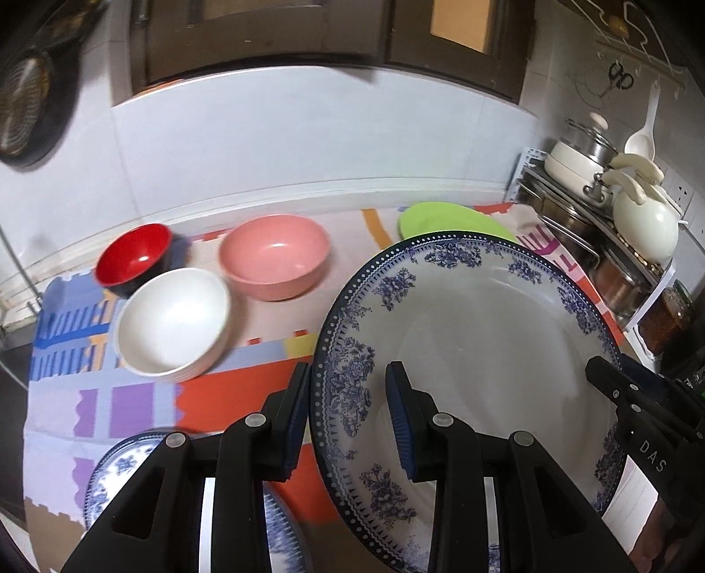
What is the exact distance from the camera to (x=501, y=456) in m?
0.062

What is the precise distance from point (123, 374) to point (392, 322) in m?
0.287

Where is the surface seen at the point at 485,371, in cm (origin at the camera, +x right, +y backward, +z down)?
(7.6, -13.7, 4.7)

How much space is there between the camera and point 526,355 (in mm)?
144

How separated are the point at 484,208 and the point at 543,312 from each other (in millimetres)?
421

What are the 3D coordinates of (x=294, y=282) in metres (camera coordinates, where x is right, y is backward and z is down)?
(-0.056, -0.259, -0.004)

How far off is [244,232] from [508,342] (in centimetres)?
30.1

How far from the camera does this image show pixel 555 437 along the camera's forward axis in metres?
0.105

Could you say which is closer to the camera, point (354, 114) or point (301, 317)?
point (301, 317)

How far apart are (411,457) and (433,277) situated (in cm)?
11.5

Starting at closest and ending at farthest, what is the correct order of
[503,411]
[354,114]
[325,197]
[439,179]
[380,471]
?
1. [380,471]
2. [503,411]
3. [354,114]
4. [325,197]
5. [439,179]

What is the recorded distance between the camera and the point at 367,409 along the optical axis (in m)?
0.108

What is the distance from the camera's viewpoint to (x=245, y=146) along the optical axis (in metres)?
0.317

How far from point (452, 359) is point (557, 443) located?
0.283ft

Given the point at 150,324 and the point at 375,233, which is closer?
the point at 150,324

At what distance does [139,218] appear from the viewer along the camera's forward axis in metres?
0.313

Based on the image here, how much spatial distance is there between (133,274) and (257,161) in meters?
0.235

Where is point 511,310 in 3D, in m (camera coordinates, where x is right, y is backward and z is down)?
(0.106, -0.160, 0.015)

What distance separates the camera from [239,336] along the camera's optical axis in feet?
0.861

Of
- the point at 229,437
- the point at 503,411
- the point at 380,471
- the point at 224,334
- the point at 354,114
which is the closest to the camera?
the point at 229,437

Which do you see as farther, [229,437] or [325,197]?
[325,197]

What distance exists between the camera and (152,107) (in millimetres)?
219

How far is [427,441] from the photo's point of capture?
0.070m
